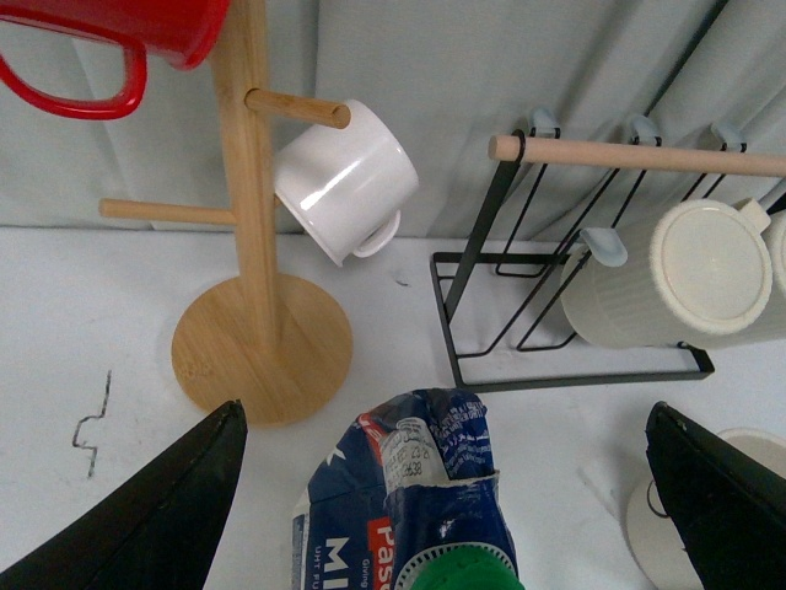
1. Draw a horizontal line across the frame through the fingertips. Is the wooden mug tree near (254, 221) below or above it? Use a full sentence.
In the frame, the wooden mug tree near (254, 221) is above the fingertips.
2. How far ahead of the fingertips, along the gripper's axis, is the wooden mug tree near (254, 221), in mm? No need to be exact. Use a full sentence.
The gripper's remaining advance to be level with the wooden mug tree near (254, 221) is 153 millimetres.
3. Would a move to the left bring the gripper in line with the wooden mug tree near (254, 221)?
Yes
